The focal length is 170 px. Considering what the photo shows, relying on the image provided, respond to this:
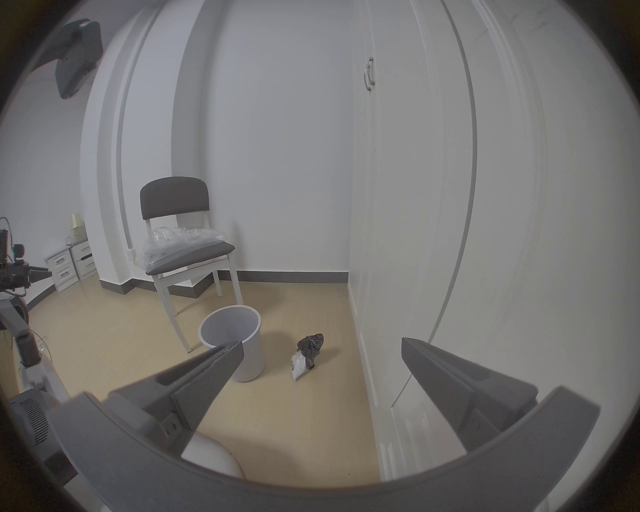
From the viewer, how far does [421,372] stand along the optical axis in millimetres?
69

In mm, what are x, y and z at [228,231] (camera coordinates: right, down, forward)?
(-675, -183, 1172)

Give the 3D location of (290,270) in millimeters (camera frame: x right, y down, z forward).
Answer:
(-223, 102, 1276)

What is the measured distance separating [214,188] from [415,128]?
126.5 centimetres

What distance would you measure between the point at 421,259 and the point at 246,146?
121.0cm

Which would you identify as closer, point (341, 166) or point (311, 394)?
point (311, 394)

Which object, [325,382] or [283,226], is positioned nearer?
[325,382]

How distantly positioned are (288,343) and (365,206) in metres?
0.689

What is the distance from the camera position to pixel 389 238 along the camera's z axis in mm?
380

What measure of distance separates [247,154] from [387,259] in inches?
43.46

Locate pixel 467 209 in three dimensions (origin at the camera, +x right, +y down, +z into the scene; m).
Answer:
(0.153, -0.049, 0.142)

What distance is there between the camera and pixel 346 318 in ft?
3.055

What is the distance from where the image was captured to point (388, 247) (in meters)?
0.387

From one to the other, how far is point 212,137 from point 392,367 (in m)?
1.523

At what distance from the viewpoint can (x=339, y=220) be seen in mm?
1138

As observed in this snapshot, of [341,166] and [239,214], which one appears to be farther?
[239,214]

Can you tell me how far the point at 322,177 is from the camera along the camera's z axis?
41.03 inches

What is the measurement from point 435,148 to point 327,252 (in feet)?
3.449

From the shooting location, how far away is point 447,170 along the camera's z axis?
0.168 meters

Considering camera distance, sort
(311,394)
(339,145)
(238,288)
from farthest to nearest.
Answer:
(339,145), (238,288), (311,394)

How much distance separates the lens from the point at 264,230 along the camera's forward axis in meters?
1.171

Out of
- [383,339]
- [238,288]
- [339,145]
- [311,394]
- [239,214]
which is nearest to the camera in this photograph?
[383,339]

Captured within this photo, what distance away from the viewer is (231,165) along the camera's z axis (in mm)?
1009
